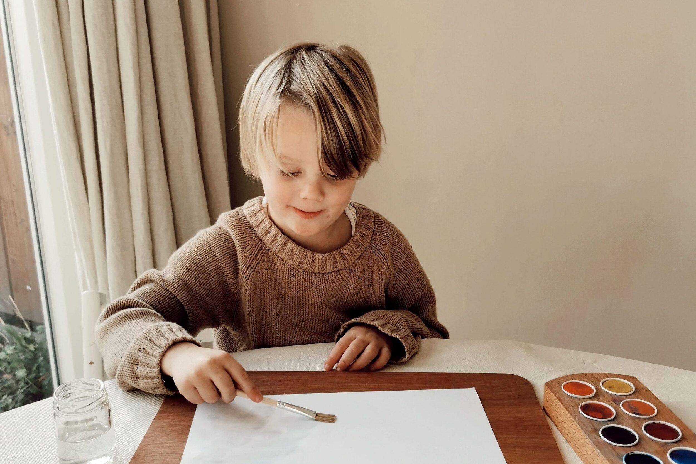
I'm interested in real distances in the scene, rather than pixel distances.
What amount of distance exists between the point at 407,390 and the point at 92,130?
36.8 inches

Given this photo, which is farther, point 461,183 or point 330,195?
point 461,183

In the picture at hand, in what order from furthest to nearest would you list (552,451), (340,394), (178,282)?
(178,282) > (340,394) > (552,451)

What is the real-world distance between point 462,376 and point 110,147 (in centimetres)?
93

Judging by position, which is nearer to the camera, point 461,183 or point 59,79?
point 59,79

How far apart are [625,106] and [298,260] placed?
908 mm

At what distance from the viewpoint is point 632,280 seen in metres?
1.40

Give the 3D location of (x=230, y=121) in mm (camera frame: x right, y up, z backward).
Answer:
(-342, 324, -1613)

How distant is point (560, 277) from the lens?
1466 millimetres

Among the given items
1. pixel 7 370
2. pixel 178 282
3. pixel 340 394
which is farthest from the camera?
pixel 7 370

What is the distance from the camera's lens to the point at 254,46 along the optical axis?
1.53 m

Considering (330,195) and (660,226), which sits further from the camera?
(660,226)

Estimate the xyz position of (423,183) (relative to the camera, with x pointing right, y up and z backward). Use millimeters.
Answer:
(207, 133, -1516)

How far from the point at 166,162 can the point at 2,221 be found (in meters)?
0.42

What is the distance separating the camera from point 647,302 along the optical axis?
1.40 metres

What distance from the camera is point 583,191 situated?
1.38 meters

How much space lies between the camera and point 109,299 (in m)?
1.32

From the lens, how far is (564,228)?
143 centimetres

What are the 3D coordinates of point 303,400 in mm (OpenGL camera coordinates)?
(-53, -202, -660)

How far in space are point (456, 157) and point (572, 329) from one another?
562 millimetres

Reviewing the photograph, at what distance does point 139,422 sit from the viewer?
63 cm

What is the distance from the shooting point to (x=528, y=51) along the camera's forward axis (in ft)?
4.39

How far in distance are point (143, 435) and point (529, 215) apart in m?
1.13
